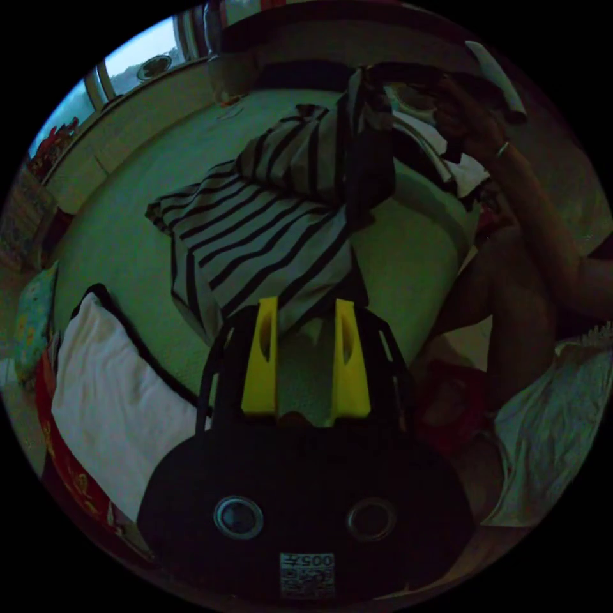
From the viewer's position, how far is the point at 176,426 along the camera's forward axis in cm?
20.2

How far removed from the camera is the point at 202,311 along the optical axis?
0.875ft

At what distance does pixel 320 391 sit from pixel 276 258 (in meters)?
0.213

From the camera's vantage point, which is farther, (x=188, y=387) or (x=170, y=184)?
(x=170, y=184)

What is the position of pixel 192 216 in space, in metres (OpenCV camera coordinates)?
(-0.244, -0.202, 0.296)

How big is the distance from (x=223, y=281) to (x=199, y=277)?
57 millimetres

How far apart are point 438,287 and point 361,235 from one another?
0.614 ft

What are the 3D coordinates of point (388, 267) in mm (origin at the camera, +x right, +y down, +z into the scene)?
(140, -80, 296)

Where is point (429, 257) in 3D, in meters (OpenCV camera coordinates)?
(0.243, -0.114, 0.308)

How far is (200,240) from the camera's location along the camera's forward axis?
292mm

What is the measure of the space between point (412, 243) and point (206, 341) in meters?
0.418

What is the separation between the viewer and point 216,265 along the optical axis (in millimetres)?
275

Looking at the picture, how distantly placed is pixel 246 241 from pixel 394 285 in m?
0.273

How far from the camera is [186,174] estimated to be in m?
0.384

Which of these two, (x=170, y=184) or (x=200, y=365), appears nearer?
(x=200, y=365)

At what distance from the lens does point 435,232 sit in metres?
0.320

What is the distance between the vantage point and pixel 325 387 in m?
0.254

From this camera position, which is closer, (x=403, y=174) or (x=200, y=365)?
(x=200, y=365)

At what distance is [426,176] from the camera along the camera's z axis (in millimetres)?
355

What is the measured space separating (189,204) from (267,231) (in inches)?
8.37

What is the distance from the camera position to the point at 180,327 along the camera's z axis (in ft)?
0.881
